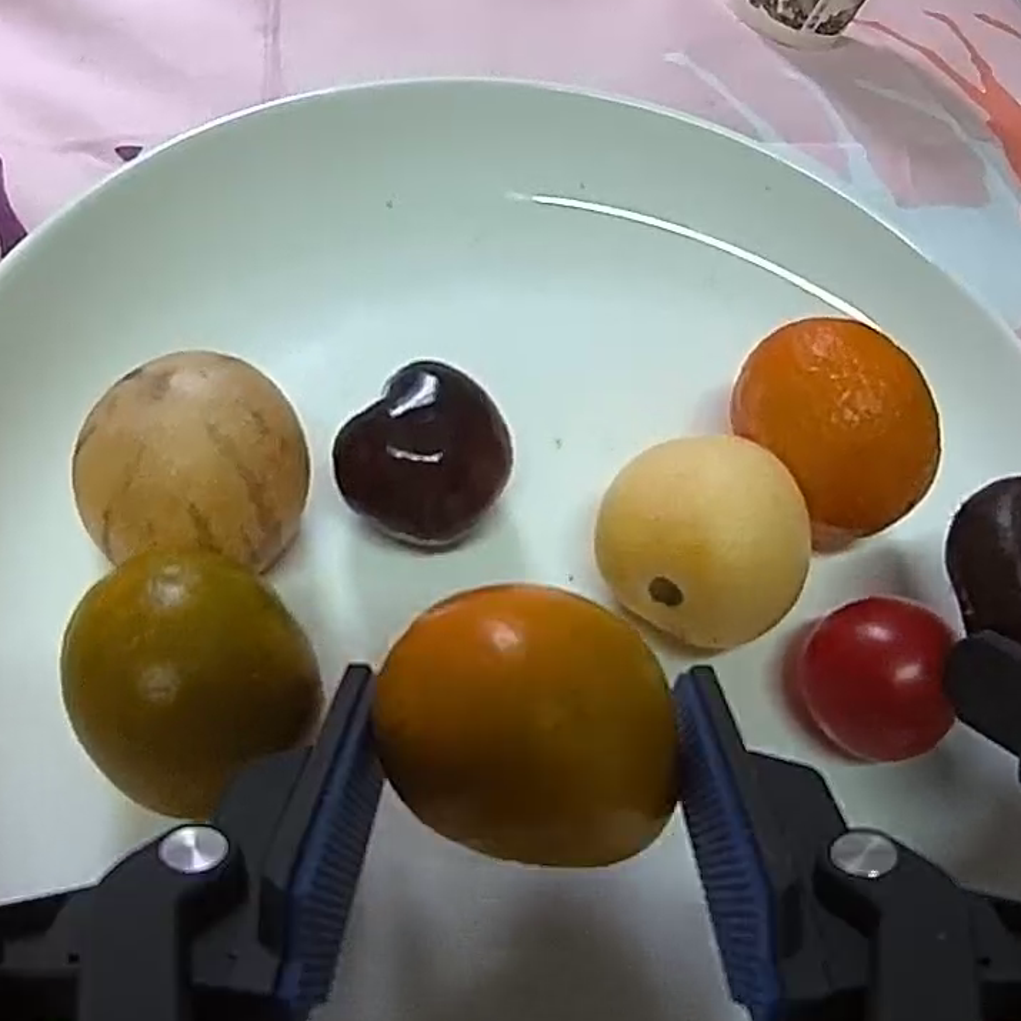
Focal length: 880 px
### If you rotated this photo by 180 degrees, would the red tomato at column 870, row 667 be the lower of the two, compared with the dark plum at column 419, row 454?
no

### If the box drawn around the small yellow fruit at column 704, row 526 is expanded until it covers the tan fruit at column 187, row 454 too, which vertical edge of the box stays where it was, the left or right one?
right

### From the camera's view, would pushing the tan fruit at column 187, row 454 on its right side make it slide toward the dark plum?
no

### To stop the small yellow fruit at column 704, row 526 from being pushed sideways into the dark plum, which side of the small yellow fruit at column 704, row 526 should a stopper go on, right or left, as the camera sees it?
left

